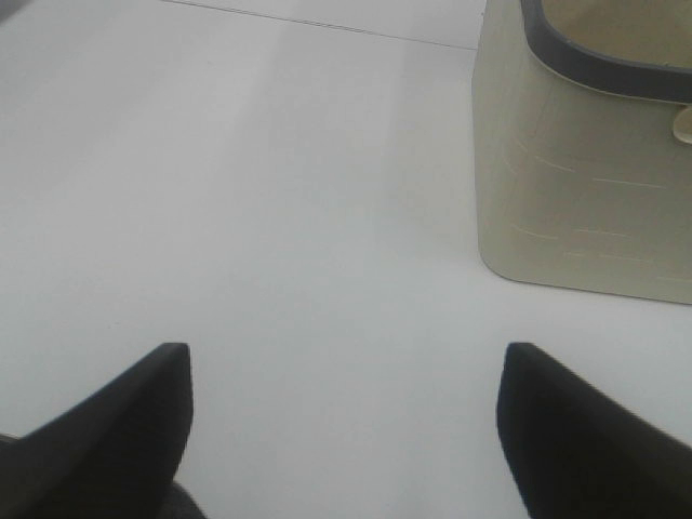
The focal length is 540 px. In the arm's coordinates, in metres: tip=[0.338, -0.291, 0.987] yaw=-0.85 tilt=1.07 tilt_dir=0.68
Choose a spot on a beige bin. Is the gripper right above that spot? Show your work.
Beige bin: pixel (584, 162)
Where the gripper would land: below the picture
Gap right in the picture ≈ 0.160 m
Gap up in the picture ≈ 0.197 m
Picture right, in the arm's axes = (cos(yaw), sin(yaw)) = (cos(-0.85), sin(-0.85)) = (0.660, -0.751)
Picture up, in the arm's axes = (-sin(yaw), cos(yaw)) = (0.751, 0.660)
Move = gap right × picture right + gap up × picture up = 0.160 × (0.660, -0.751) + 0.197 × (0.751, 0.660) = (0.254, 0.010) m
New position = tip + move = (0.338, -0.291) + (0.254, 0.010) = (0.592, -0.281) m
Length of the move = √(0.254² + 0.010²) = 0.254 m
Lined up (within 0.02 m)? 0.254 ≥ 0.02, so no
